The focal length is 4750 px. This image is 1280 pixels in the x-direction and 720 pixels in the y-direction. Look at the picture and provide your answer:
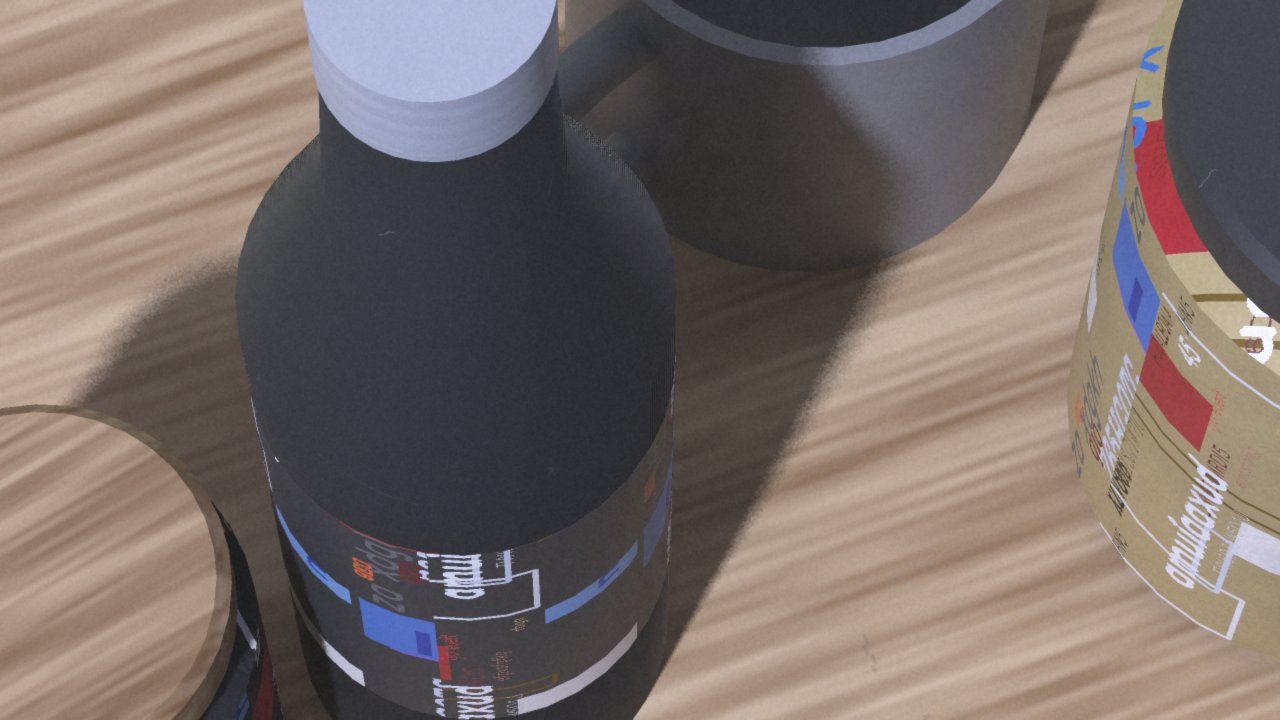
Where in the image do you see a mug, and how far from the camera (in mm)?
(805, 116), 740 mm

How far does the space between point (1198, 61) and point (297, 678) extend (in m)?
0.195

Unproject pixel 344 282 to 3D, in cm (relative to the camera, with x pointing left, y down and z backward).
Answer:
(3.8, -1.0, -61.1)

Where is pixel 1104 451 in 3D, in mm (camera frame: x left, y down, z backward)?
(-74, 14, -753)

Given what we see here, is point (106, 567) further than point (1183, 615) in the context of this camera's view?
No

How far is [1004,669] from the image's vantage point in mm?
771

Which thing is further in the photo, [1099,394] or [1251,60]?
[1099,394]

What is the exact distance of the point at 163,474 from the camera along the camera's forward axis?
676mm

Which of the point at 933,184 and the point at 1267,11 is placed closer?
the point at 1267,11

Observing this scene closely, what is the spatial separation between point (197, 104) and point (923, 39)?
5.73 inches

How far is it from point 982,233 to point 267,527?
0.130 meters

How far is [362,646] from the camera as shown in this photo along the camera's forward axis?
70.8 cm

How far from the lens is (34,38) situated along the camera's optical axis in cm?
81.3

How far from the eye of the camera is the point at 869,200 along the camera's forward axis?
2.534 feet

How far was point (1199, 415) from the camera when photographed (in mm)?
700

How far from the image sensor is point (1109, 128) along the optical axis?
80.7cm

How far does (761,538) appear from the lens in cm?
78.0

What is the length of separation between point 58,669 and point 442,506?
0.215 ft
